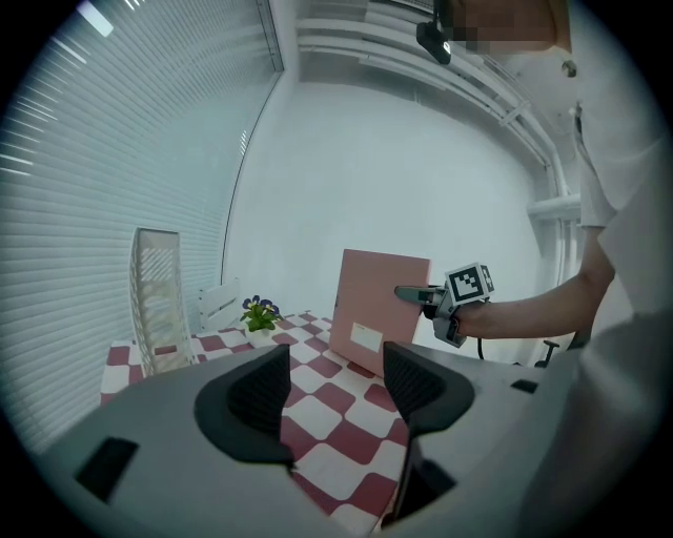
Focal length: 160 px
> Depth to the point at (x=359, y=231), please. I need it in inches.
40.2 in
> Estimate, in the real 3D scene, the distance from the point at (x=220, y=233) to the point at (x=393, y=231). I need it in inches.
40.0 in
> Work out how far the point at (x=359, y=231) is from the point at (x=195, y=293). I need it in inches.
37.9 in
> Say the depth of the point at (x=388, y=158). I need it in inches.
38.4 in
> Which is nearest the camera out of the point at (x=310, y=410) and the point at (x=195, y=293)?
the point at (x=310, y=410)
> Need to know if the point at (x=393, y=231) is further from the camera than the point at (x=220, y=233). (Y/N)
Y
